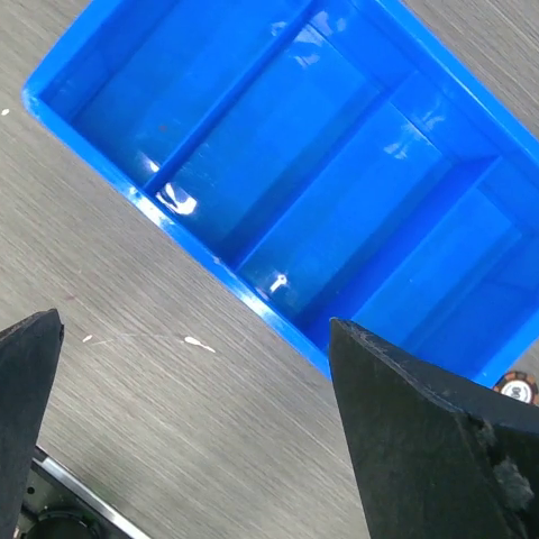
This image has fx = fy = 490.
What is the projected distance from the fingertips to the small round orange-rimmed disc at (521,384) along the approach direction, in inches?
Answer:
4.0 inches
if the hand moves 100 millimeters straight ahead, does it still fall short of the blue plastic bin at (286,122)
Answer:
yes
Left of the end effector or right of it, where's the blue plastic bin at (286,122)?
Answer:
right
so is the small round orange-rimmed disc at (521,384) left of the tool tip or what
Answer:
no
